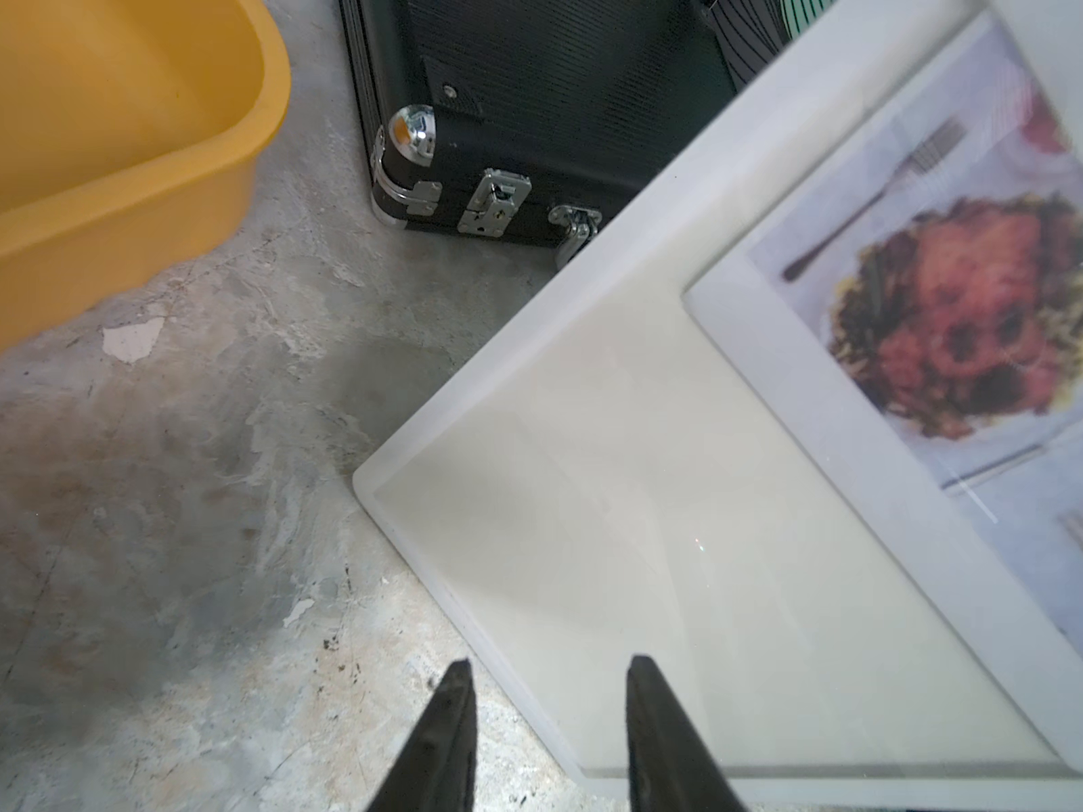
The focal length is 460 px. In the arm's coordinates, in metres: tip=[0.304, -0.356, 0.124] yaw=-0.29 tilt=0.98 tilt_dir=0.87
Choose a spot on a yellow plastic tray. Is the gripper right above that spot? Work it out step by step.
Yellow plastic tray: at (96, 116)
Going straight down, the gripper lands at: (407, 645)
Gap right in the picture: about -0.148 m
Gap up in the picture: about 0.185 m
Picture right, in the arm's axes = (cos(yaw), sin(yaw)) = (cos(-0.29), sin(-0.29)) = (0.958, -0.286)
Picture up, in the arm's axes = (-sin(yaw), cos(yaw)) = (0.286, 0.958)
Move = gap right * picture right + gap up * picture up = -0.148 * (0.958, -0.286) + 0.185 * (0.286, 0.958) = (-0.089, 0.220) m
Goal = tip + move = (0.304, -0.356) + (-0.089, 0.220) = (0.215, -0.136) m
Distance to move = sqrt((-0.089)^2 + 0.220^2) = 0.237 m
Lined up (within 0.02 m)? 0.237 >= 0.02, so no
